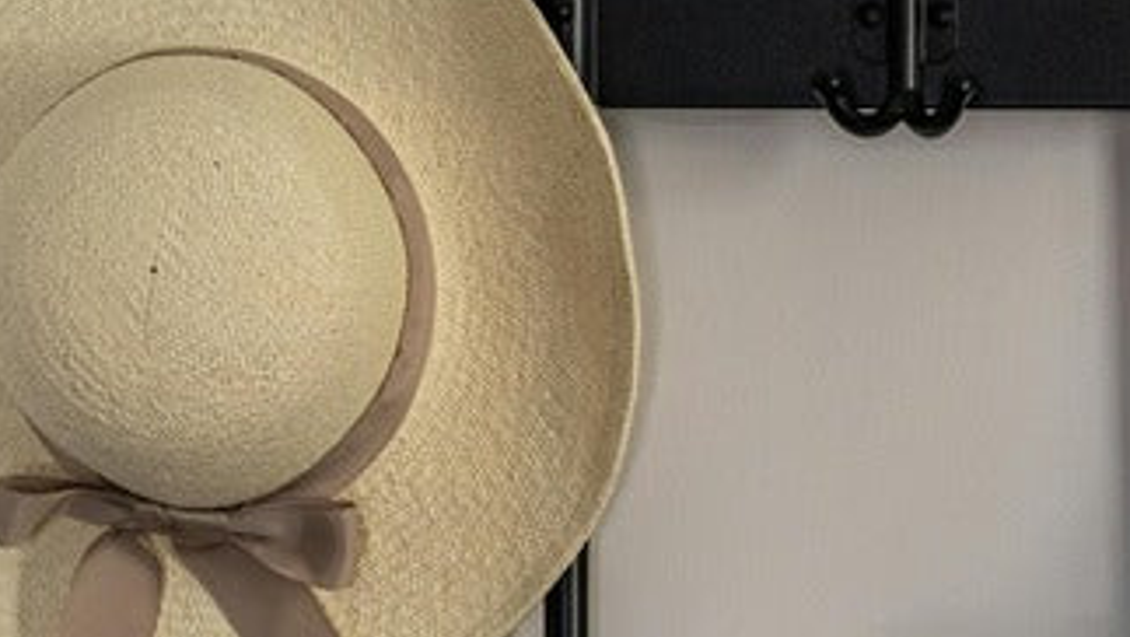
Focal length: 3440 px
I'd like to know the distance between the beige ribbon bow at (x=124, y=628) and the straw hat at (x=197, y=288).
(A) 0.35m (B) 0.18m (C) 0.04m (D) 0.09m
B
